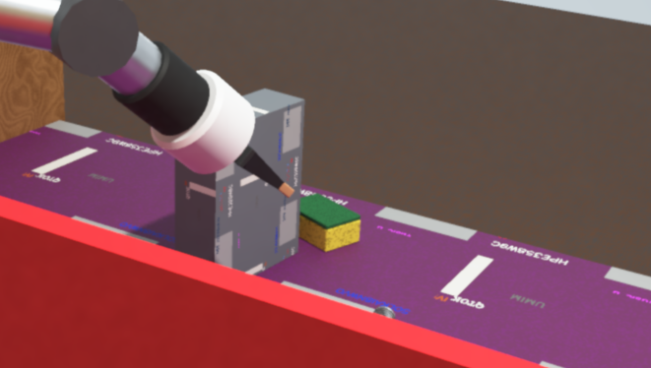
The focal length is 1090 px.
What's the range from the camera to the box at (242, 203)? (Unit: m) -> Estimated at 1.24 meters.
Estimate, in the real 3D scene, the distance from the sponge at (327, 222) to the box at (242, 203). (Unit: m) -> Estimated: 0.15 meters.
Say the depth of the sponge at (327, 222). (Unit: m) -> It's roughly 1.35 meters from the lens.
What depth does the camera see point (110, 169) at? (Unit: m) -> That's 1.58 meters.
